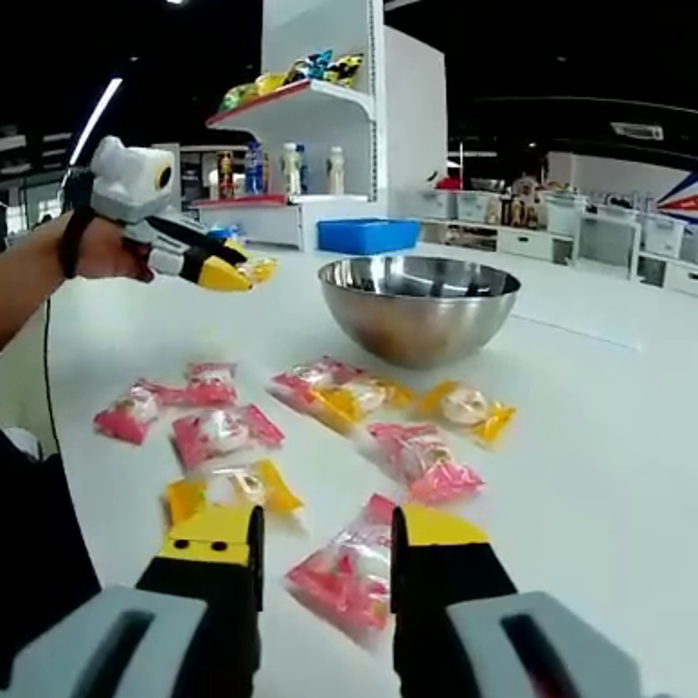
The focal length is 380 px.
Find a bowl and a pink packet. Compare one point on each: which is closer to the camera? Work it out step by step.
Bowl: pixel (418, 321), depth: about 28.9 cm
Pink packet: pixel (346, 583), depth: about 13.6 cm
Compare the depths: 13.6 < 28.9
Closer to the camera: pink packet
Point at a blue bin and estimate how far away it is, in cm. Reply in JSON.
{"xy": [366, 234], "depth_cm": 100.8}
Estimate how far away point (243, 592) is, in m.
0.07
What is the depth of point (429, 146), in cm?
308.8
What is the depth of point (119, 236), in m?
0.32
